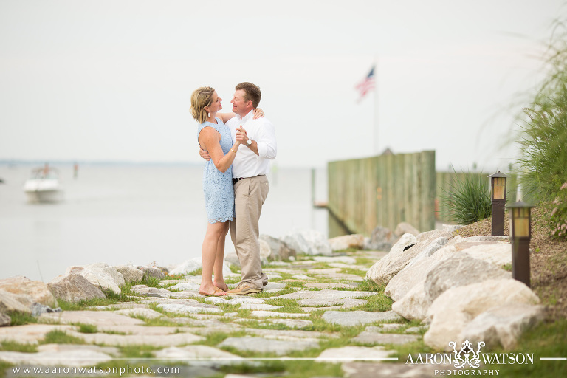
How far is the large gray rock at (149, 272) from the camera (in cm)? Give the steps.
Edge pixels: (137, 268), (164, 273)
True span: about 34.2 cm
Span in pixels = sqrt((164 - 137)^2 + (273 - 268)^2) = 27 px
Focal length: about 1150 px
Distance from the camera = focal length * true span / span in pixels = 1150 * 34.2 / 27 = 1456.7 cm
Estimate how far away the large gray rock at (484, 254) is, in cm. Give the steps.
Edge pixels: (462, 251), (511, 244)
True span: about 39.0 cm
Span in pixels = sqrt((511 - 462)^2 + (251 - 244)^2) = 49 px
Distance from the camera = focal length * true span / span in pixels = 1150 * 39.0 / 49 = 915.3 cm
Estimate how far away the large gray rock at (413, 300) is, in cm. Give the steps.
Edge pixels: (392, 310), (424, 284)
True span: about 31.7 cm
Span in pixels = sqrt((424 - 392)^2 + (310 - 284)^2) = 41 px
Distance from the camera = focal length * true span / span in pixels = 1150 * 31.7 / 41 = 889.1 cm
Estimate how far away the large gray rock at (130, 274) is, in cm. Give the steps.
Edge pixels: (116, 266), (140, 281)
True span: about 33.3 cm
Span in pixels = sqrt((140 - 116)^2 + (281 - 266)^2) = 28 px
Distance from the camera = focal length * true span / span in pixels = 1150 * 33.3 / 28 = 1367.7 cm
